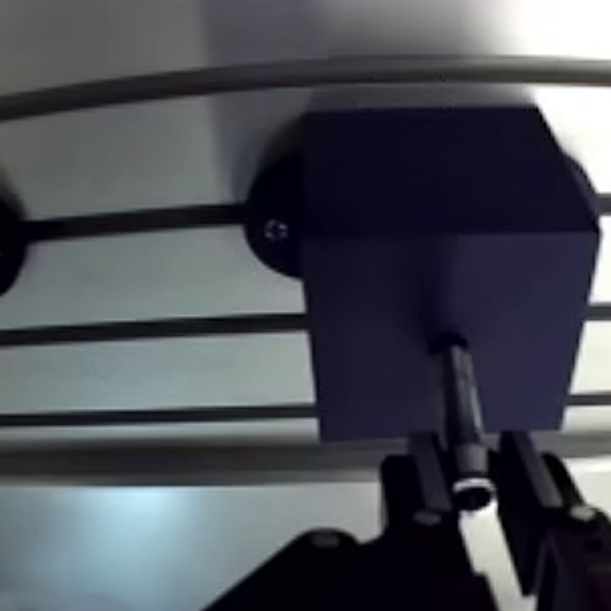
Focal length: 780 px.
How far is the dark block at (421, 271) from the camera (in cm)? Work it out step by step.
Real size ≈ 7.3 cm
Endpoints: (303, 276), (594, 266)
Size in pixels = √((594 − 303)² + (276 − 266)²) = 291 px
Depth = focal length × real size ÷ size in pixels = 780 × 7.3 ÷ 291 = 19.6 cm
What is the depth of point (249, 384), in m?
0.317
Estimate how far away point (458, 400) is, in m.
0.186
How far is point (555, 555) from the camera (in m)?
0.128
